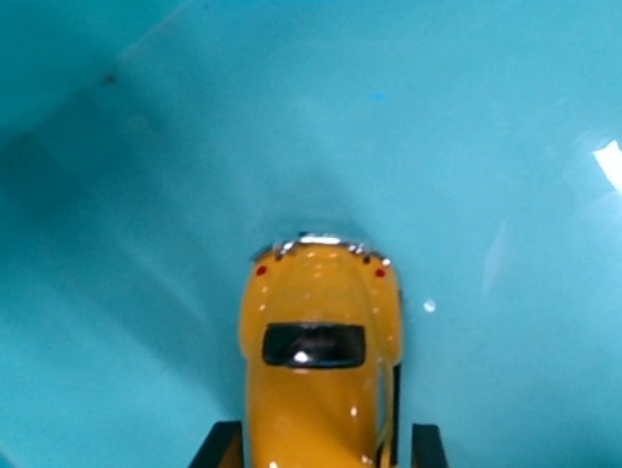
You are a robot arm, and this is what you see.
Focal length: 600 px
point x=106, y=95 depth from viewpoint (mm) ... 174
car in view ... yes
the bin floor at pixel x=564, y=102 z distance from camera (mm) ... 158
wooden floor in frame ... no
